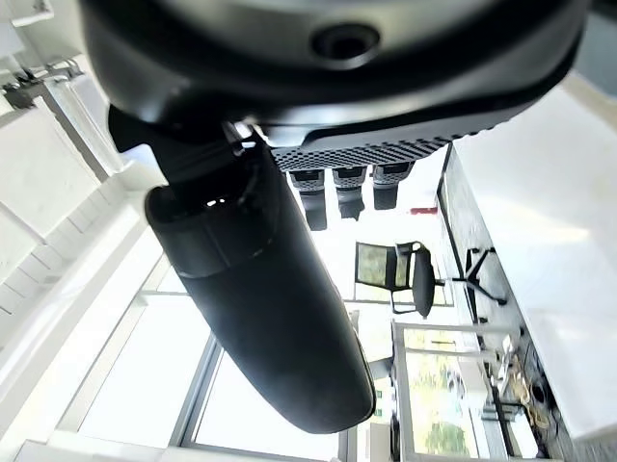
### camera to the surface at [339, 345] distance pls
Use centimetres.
8.0 centimetres

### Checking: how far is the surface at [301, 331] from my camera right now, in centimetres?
7.4 centimetres

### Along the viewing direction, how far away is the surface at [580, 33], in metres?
0.046 metres

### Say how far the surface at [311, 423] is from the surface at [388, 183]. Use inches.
4.5 inches

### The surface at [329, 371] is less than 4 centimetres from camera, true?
no

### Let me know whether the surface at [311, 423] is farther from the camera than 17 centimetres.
no

